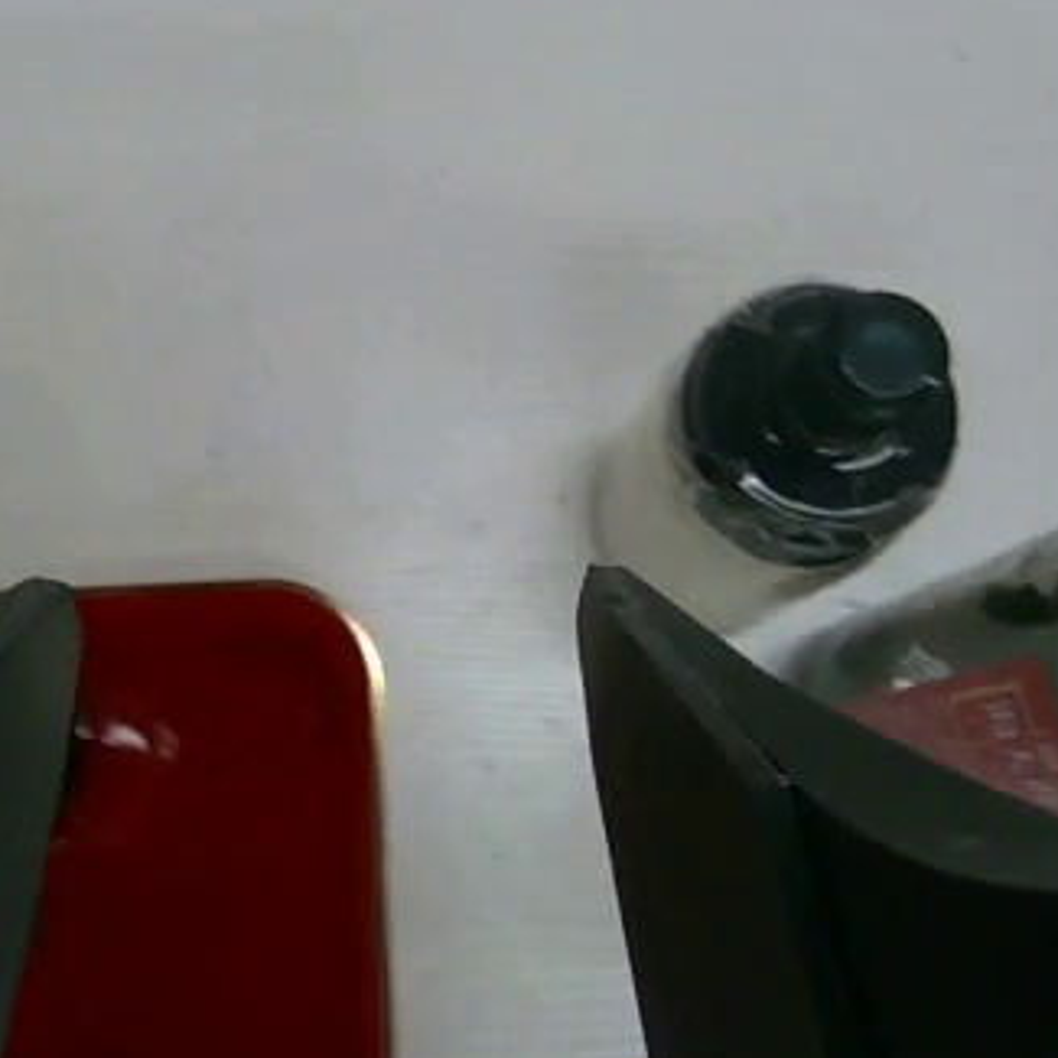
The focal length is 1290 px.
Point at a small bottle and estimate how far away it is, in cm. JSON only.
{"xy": [792, 444], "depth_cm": 25.7}
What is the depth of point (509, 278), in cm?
39.2
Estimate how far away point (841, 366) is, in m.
0.235
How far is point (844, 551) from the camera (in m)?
0.267
